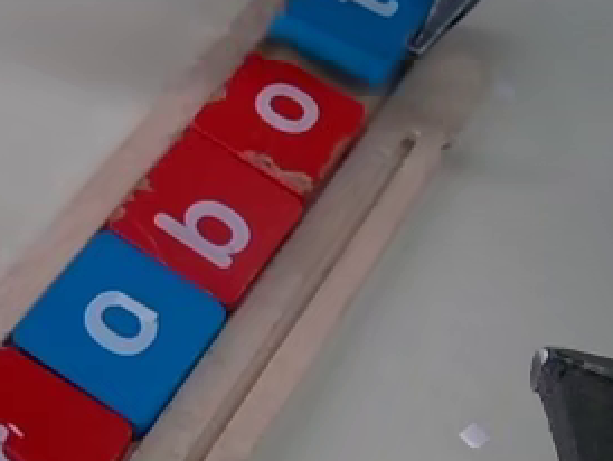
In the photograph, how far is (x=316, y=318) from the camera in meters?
0.177

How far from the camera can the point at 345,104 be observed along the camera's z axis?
0.208 meters

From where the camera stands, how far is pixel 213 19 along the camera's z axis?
0.715 ft

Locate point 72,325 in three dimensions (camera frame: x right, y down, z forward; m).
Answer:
(-0.044, 0.018, 0.161)

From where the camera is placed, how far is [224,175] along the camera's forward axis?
189 millimetres

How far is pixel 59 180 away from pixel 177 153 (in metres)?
0.026

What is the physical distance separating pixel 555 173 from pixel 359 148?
0.149 feet

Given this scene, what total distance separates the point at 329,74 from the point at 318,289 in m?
0.057

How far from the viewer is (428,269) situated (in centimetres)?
19.2

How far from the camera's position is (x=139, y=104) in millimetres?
200

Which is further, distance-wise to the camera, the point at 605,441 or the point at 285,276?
the point at 285,276

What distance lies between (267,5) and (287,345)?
9.3 cm

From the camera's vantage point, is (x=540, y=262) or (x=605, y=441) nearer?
(x=605, y=441)

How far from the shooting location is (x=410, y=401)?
6.85 inches

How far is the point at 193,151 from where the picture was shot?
191mm

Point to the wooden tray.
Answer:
(325, 325)

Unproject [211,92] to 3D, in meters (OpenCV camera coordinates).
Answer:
(-0.022, -0.031, 0.205)
